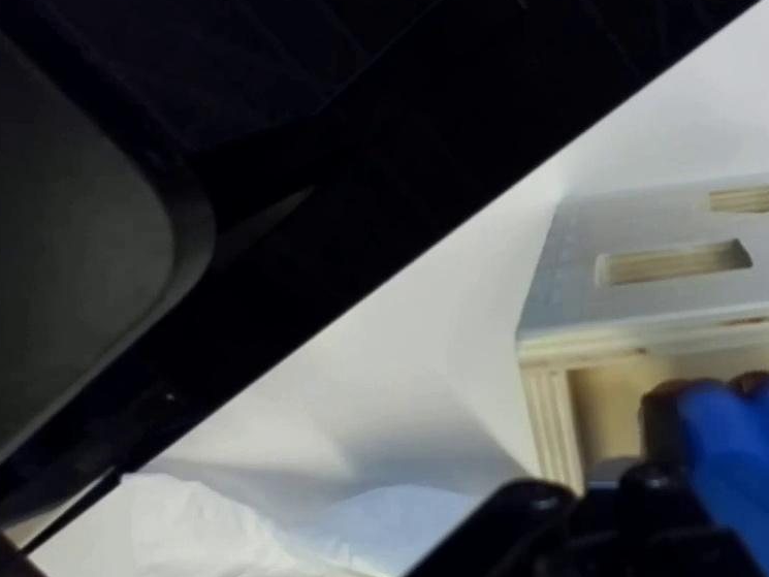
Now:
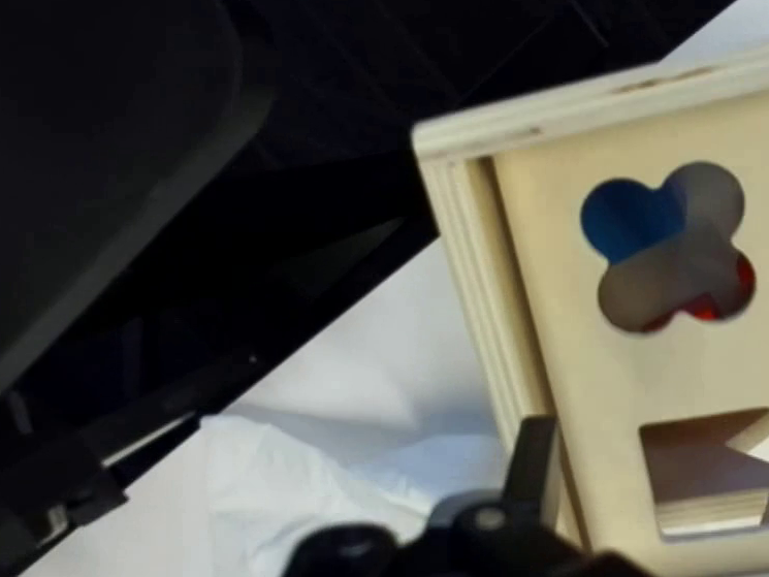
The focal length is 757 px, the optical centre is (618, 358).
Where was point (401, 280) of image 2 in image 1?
[332, 334]
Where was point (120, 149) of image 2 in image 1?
[46, 319]
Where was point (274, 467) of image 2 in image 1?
[204, 521]
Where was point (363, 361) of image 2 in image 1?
[295, 414]
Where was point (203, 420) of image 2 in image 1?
[124, 477]
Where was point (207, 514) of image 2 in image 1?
[133, 568]
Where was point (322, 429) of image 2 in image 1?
[254, 482]
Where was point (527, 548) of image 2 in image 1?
on the gripper
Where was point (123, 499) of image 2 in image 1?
out of view
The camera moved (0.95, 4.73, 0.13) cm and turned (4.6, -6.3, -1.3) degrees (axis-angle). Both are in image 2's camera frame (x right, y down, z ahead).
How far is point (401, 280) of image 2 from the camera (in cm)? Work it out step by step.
Match in image 1: (332, 334)
Lens distortion: small
With the camera's turn undone = (332, 334) rotated by (-4.6, 6.3, 1.3) degrees = (424, 389)
Shift in y = 389 − 280 = 109 px
Pixels from centre = 389 − 358 = 31 px
Depth = (focal length × move down − pixels from centre × move ahead) / shift = (757 × 4.73 − 31 × 0.13) / 109 = (3580.61 − 4.03) / 109 = 3576.58 / 109 = 32.8 cm
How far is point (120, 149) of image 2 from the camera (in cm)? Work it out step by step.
Match in image 1: (46, 319)
Lens distortion: small
With the camera's turn undone = (46, 319) rotated by (-4.6, 6.3, 1.3) degrees = (168, 369)
Shift in y = 369 − 149 = 220 px
Pixels from centre = 369 − 358 = 11 px
Depth = (focal length × move down − pixels from centre × move ahead) / shift = (757 × 4.73 − 11 × 0.13) / 220 = (3580.61 − 1.43) / 220 = 3579.18 / 220 = 16.3 cm
